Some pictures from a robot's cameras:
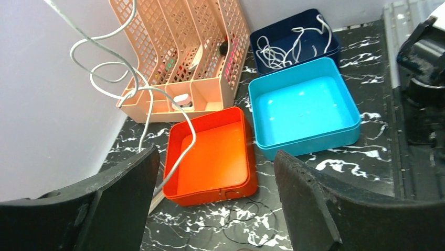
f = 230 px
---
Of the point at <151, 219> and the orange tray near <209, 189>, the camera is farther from the point at <151, 219>.
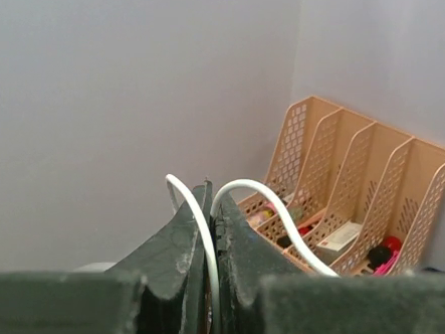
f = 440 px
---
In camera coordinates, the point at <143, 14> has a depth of 699 mm.
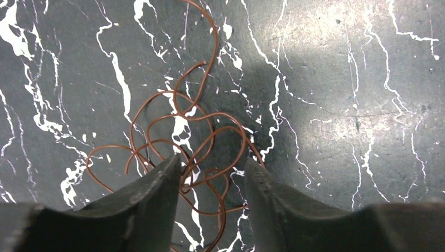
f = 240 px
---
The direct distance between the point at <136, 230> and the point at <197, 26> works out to 139 mm.
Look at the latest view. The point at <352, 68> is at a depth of 150 mm.
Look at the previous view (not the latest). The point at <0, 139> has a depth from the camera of 627 mm.
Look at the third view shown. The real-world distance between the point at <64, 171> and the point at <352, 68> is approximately 258 mm.
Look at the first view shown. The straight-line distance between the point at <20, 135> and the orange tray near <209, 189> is 476 mm.
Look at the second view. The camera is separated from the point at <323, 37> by 903 mm.
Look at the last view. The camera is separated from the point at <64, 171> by 226 mm.
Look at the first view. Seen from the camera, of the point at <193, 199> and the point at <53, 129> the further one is the point at <53, 129>.
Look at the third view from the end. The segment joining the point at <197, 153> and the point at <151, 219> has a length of 177 mm.
